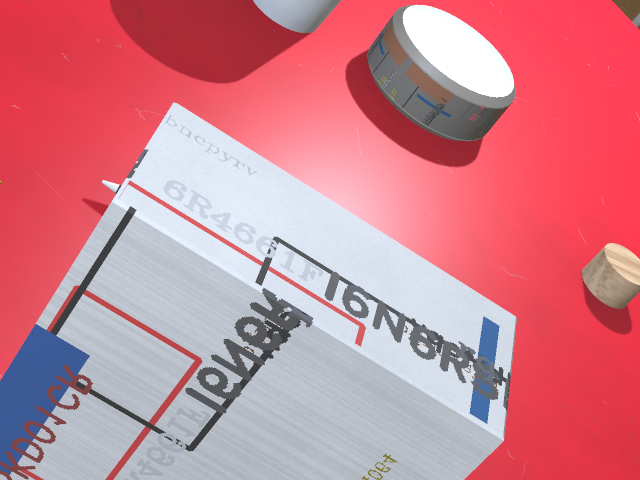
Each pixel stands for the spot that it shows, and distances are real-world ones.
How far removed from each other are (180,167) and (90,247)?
25 mm

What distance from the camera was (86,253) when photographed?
24.9cm

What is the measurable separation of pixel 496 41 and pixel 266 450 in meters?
0.632

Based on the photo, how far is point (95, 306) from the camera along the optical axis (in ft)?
0.838

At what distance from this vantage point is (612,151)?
2.747 feet

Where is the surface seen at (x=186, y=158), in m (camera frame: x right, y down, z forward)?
(-0.027, -0.017, 0.261)

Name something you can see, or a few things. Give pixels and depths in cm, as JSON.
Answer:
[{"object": "cylinder", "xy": [613, 276], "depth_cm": 68.3}]

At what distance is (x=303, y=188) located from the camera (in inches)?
10.89

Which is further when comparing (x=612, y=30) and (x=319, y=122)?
(x=612, y=30)

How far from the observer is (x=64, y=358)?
0.265 metres

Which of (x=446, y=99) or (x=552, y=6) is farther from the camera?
(x=552, y=6)

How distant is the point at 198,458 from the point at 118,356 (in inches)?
1.18

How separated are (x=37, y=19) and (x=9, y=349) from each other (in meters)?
0.204

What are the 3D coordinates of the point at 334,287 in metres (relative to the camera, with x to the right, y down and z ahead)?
(0.003, 0.010, 0.258)

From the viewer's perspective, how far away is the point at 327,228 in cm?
27.1

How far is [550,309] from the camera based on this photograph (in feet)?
2.161

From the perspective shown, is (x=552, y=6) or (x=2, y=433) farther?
(x=552, y=6)

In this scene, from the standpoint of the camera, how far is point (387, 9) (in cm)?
80.3
